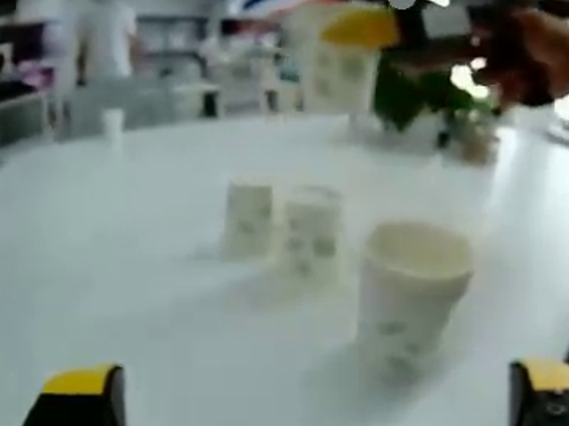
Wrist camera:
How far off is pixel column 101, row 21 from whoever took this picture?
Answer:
189.8 cm
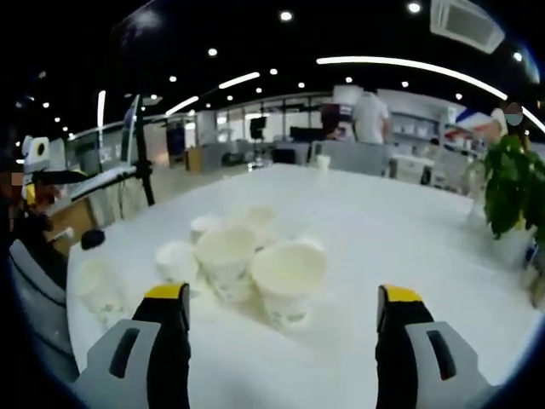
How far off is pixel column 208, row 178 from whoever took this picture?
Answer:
427.1 cm
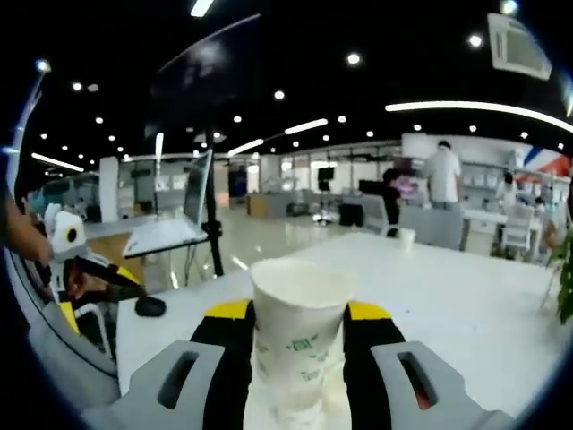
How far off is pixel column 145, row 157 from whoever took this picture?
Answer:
448.3 cm
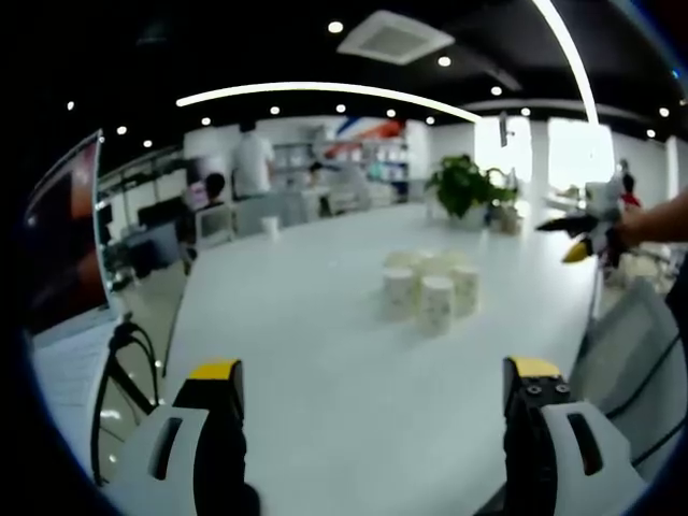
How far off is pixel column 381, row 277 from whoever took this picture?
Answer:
55.9 cm
